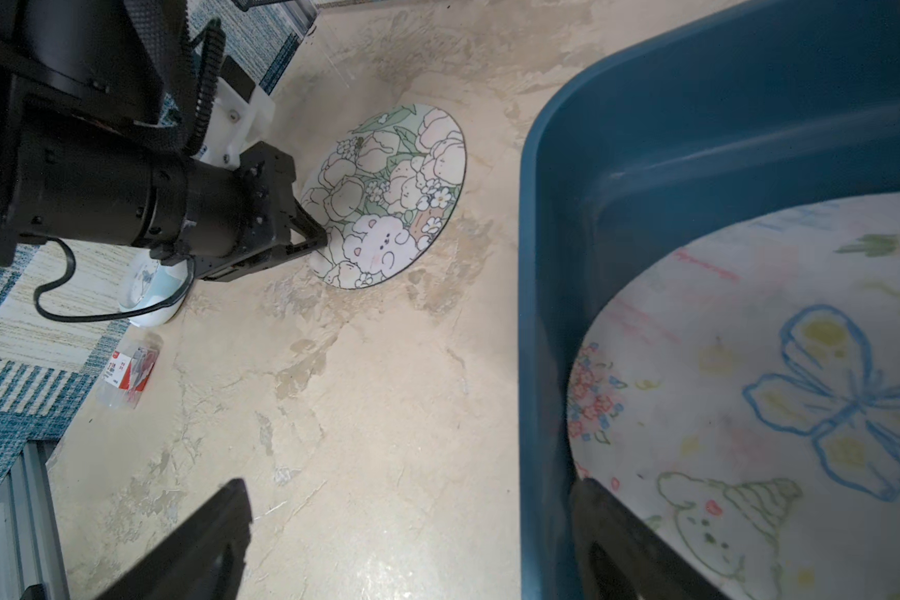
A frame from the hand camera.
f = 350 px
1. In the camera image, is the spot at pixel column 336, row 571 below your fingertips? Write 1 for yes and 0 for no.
1
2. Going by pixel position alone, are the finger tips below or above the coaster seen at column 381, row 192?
below
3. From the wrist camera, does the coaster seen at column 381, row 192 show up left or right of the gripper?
left
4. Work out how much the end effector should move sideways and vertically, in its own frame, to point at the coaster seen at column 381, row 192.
3.0 cm to the left; 3.0 cm up
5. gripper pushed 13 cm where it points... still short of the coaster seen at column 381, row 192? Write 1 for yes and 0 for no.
1
